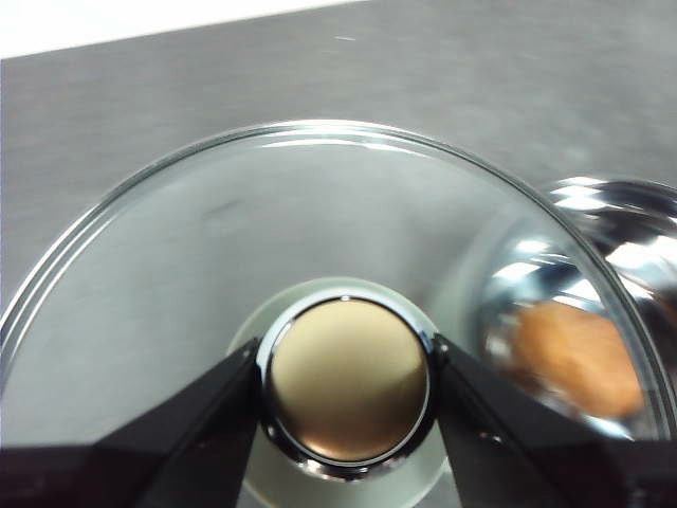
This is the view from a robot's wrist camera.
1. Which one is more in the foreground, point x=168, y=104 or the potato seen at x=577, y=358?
The potato seen at x=577, y=358.
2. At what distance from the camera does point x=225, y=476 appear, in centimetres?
About 9.5 centimetres.
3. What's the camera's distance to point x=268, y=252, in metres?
About 0.446 metres.
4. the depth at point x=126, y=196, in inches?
About 6.6 inches.
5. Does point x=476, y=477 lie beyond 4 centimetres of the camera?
Yes.
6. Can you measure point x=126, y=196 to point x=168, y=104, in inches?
About 15.1 inches.
